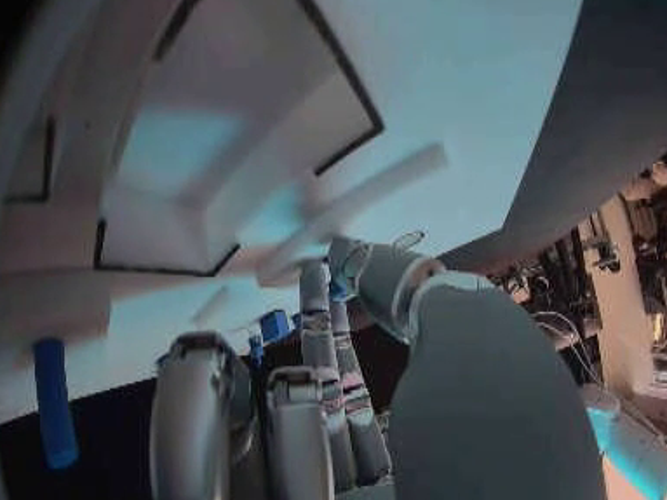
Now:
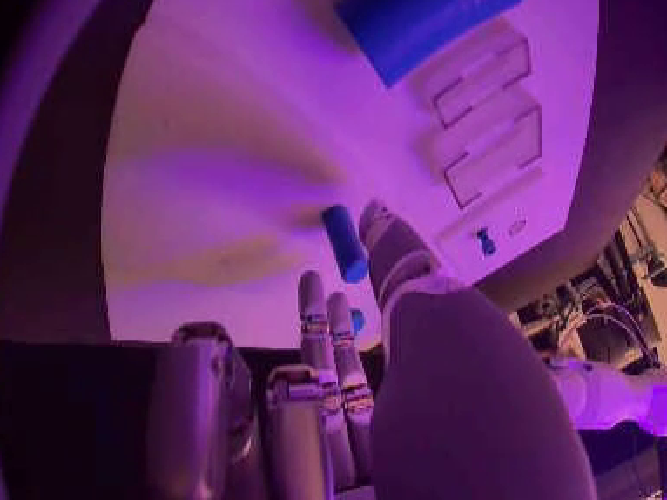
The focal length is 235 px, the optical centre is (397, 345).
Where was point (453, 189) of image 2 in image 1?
[166, 265]
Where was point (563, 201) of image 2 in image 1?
[498, 199]
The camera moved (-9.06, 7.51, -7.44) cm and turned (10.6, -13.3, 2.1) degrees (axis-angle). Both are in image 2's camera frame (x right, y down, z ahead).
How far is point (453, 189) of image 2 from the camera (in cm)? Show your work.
Same point in image 1: (166, 265)
Lens distortion: too large to triangulate
Estimated depth ≈ 13.7 cm
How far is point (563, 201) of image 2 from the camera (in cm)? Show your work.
Same point in image 1: (498, 199)
Lens distortion: too large to triangulate
Estimated depth ≈ 21.7 cm
